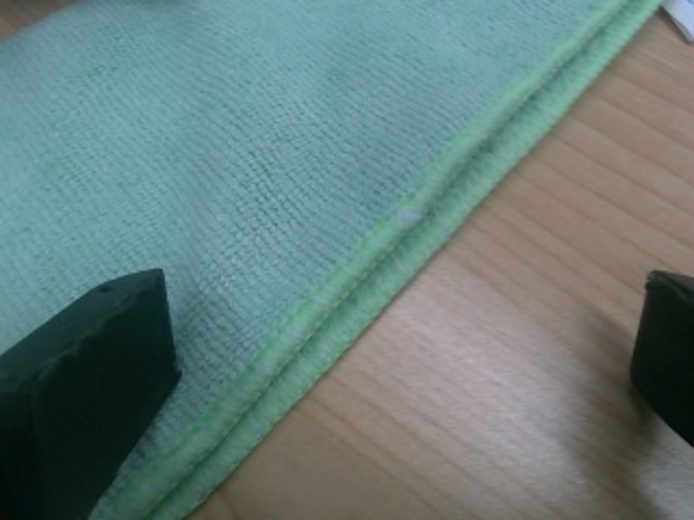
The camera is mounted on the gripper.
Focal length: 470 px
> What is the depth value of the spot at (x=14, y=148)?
Roughly 121 mm.
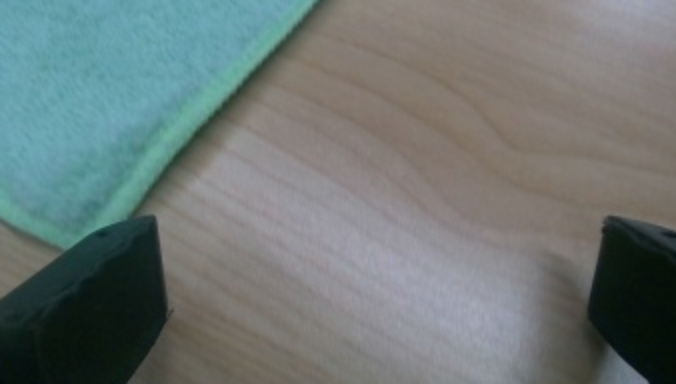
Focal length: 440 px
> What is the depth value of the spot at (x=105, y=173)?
Roughly 118 mm.
